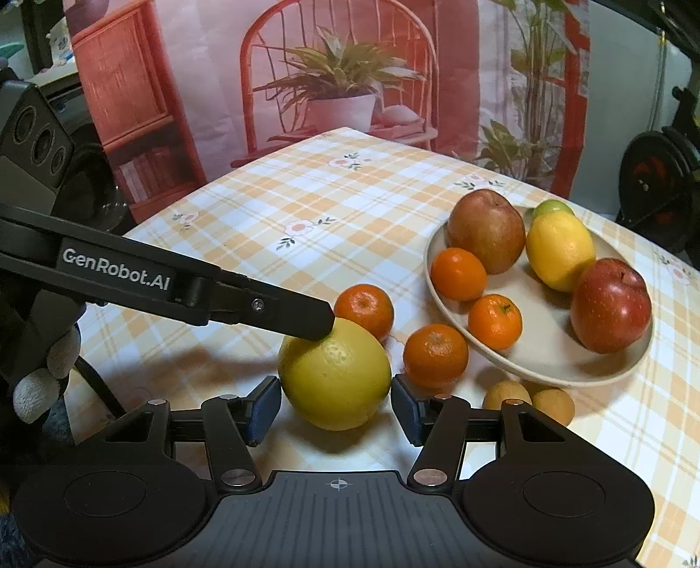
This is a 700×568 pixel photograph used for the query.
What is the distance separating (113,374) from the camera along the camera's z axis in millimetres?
223

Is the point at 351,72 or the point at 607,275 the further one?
the point at 351,72

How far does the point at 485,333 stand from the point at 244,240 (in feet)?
0.820

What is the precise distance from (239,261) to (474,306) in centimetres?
21.5

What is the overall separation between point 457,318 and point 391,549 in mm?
190

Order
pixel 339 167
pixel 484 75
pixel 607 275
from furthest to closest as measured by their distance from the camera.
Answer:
pixel 484 75 → pixel 339 167 → pixel 607 275

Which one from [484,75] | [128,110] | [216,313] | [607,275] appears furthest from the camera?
[484,75]

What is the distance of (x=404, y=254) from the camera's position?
0.277 meters

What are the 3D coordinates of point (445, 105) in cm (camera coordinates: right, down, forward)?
(24.9, -45.0, 60.5)

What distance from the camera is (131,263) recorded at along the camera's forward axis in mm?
77

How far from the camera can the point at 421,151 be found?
0.458 metres

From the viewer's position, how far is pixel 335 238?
0.307 m

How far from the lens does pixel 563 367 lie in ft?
0.565

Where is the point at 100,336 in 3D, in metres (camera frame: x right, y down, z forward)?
(-0.226, 0.030, 0.257)

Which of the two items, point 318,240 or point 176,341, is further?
point 318,240

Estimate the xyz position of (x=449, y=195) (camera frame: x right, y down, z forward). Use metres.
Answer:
(0.132, -0.125, 0.343)

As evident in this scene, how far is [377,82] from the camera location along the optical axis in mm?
553

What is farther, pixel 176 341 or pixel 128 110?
pixel 128 110

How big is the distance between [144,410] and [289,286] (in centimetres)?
19.4

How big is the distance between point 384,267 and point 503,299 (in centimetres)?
11.0

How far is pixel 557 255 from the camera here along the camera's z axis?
190 mm

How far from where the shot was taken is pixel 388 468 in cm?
15.6

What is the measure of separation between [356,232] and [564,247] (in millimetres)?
190
